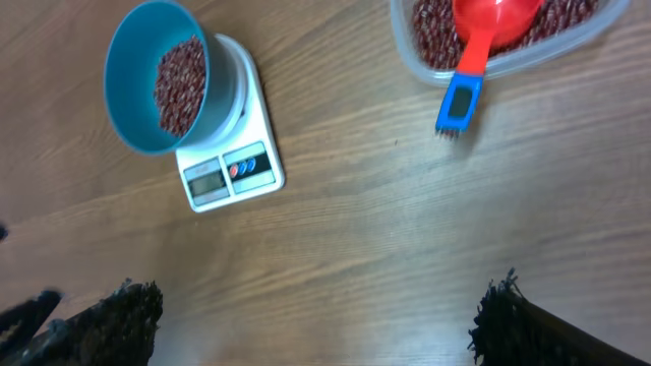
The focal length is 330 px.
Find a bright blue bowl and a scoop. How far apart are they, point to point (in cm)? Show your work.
Bright blue bowl: at (159, 24), depth ~ 39.0 cm
Scoop: at (491, 20), depth ~ 25.6 cm
Gap across the image ~ 33.3 cm
Depth gap = 39.0 - 25.6 = 13.4 cm
Distance = sqrt(gap across the image**2 + depth gap**2) = sqrt(33.3**2 + 13.4**2) = 35.9 cm
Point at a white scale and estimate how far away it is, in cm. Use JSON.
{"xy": [229, 166], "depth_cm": 42.6}
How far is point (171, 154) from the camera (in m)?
0.50
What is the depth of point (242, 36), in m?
0.43
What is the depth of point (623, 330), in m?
0.28
